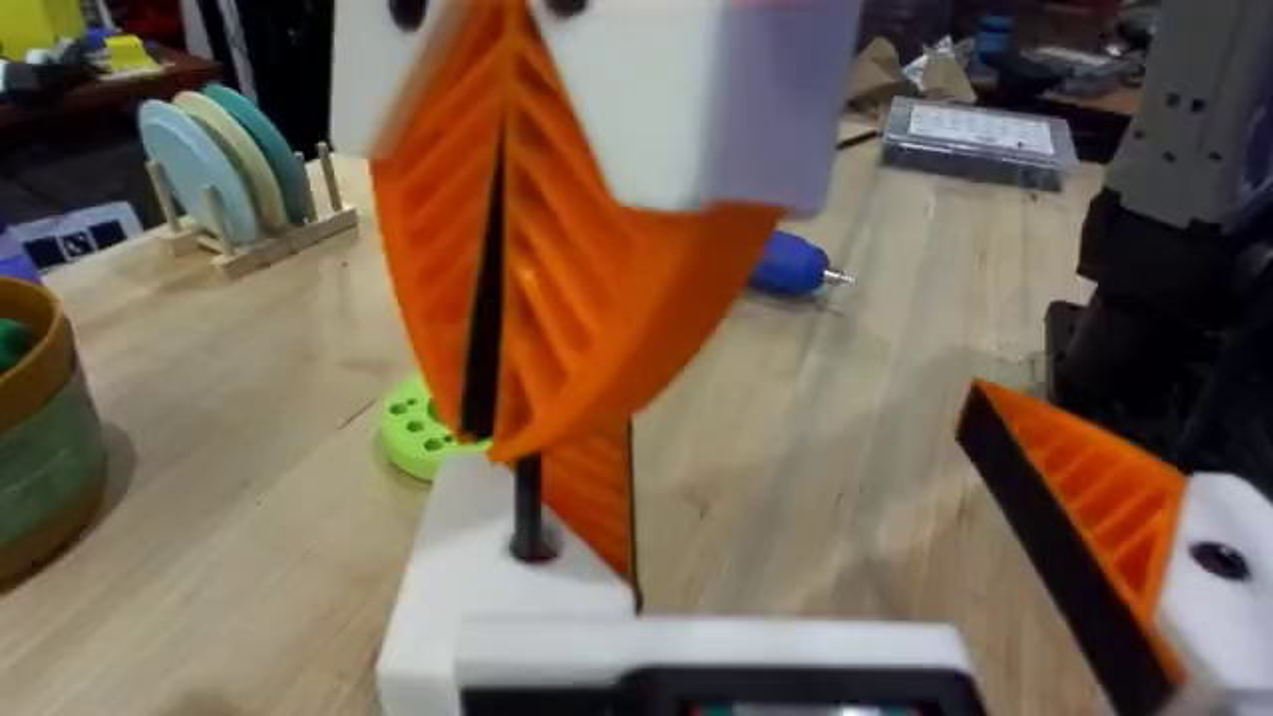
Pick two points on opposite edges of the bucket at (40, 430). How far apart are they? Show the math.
True size ≈ 12.0 cm
Edge pixels: (54, 297), (54, 555)
Size in the image = 555 − 297 = 258 px
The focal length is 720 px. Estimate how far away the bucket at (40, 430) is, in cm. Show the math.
Distance from the camera = focal length × true size / size in the image = 720 × 12.0 / 258 = 33.5 cm
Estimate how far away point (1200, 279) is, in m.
0.35
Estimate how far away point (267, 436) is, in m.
0.41
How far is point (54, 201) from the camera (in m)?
1.40
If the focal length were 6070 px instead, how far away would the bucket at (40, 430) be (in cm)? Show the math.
Distance from the camera = focal length × true size / size in the image = 6070 × 12.0 / 258 = 282.3 cm
